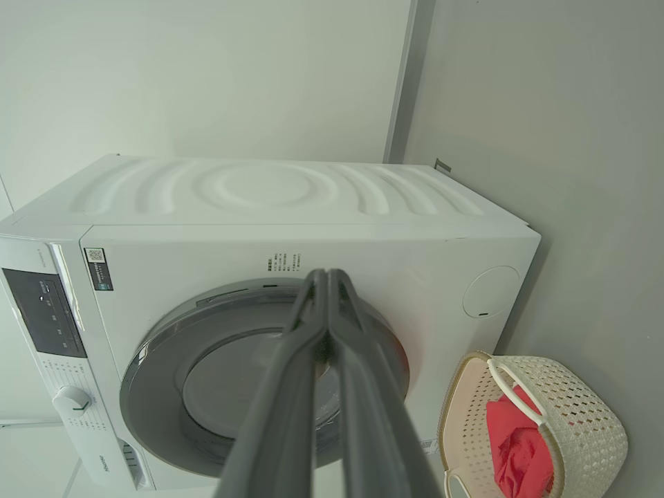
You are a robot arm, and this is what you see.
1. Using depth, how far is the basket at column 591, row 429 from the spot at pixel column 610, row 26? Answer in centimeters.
They're about 55.3 centimeters apart.
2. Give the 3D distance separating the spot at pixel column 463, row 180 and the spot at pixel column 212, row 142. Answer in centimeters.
The distance is about 66.3 centimeters.
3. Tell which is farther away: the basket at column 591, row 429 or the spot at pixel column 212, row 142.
The spot at pixel column 212, row 142 is the more distant one.
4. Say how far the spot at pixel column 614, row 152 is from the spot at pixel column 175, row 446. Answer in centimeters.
~82.3 centimeters
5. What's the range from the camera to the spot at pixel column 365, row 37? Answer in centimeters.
Looks like 91.3 centimeters.
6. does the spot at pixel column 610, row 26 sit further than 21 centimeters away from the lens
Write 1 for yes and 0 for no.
1
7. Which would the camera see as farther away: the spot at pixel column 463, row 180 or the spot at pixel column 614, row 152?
the spot at pixel column 463, row 180
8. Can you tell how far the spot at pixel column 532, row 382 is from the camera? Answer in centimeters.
The camera is 48.5 centimeters from the spot at pixel column 532, row 382.
